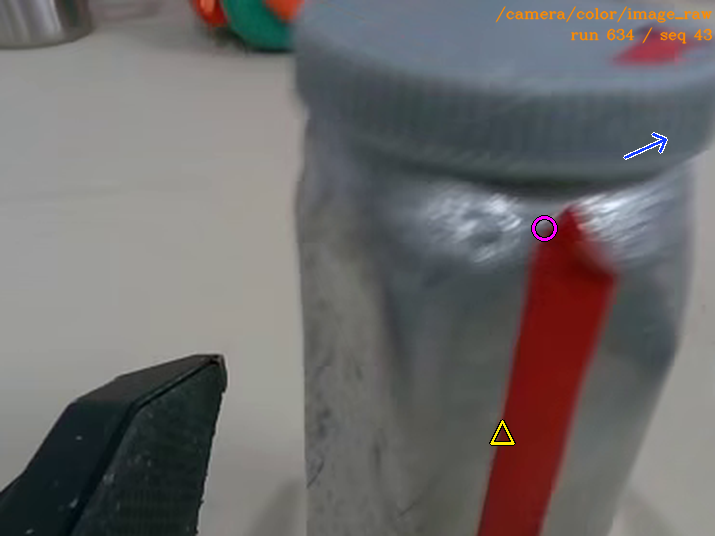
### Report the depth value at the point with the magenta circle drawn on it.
about 6.8 centimetres

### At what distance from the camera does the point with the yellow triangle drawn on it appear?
about 7.8 centimetres

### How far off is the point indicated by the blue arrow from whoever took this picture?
about 6.2 centimetres

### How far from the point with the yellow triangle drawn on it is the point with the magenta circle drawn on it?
about 2.3 centimetres

